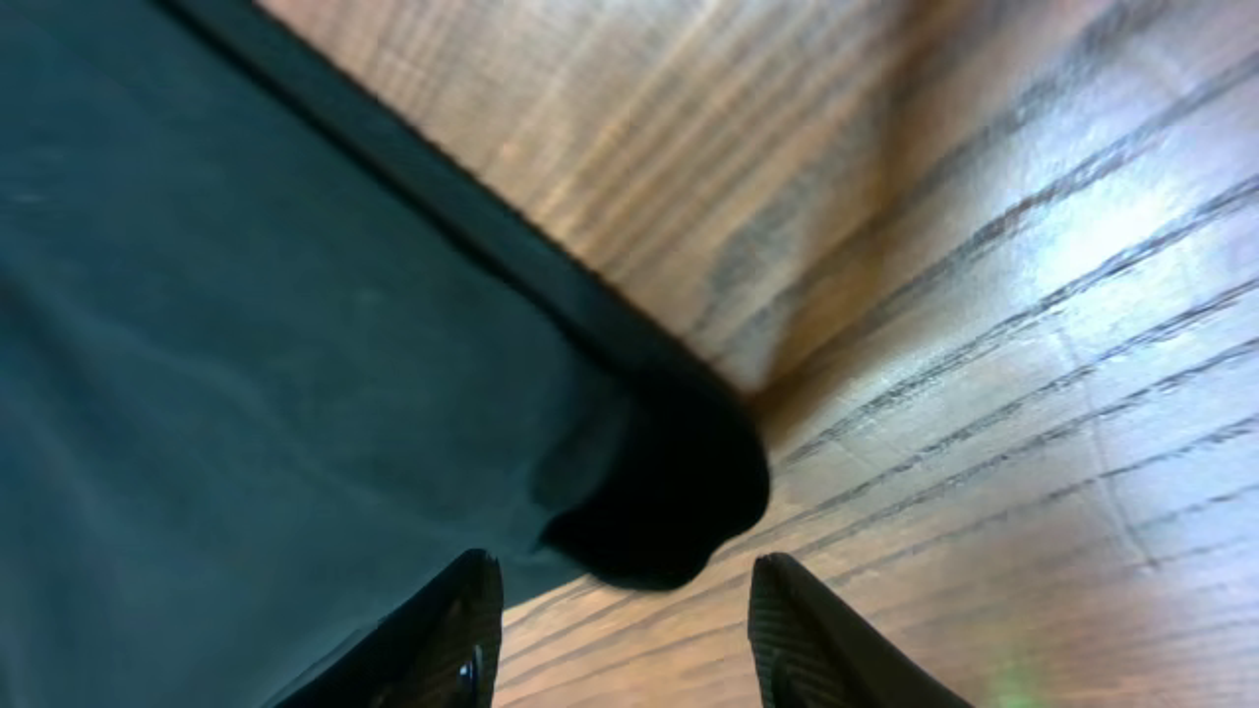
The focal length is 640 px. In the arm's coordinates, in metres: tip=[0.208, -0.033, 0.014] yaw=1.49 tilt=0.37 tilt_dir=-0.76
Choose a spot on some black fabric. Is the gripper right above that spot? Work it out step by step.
Black fabric: at (335, 392)
Spot straight below the gripper: (650, 484)
Offset right in the picture ≈ -0.058 m
Offset up in the picture ≈ 0.007 m
Picture right, in the arm's axes = (cos(yaw), sin(yaw)) = (cos(1.49), sin(1.49)) = (0.081, 0.997)
Picture up, in the arm's axes = (-sin(yaw), cos(yaw)) = (-0.997, 0.081)
Move = offset right × picture right + offset up × picture up = -0.058 × (0.081, 0.997) + 0.007 × (-0.997, 0.081) = (-0.012, -0.057) m
New position = tip + move = (0.208, -0.033) + (-0.012, -0.057) = (0.196, -0.090) m
Length of the move = √((-0.012)² + (-0.057)²) = 0.058 m
Lined up (within 0.02 m)? 0.058 ≥ 0.02, so no
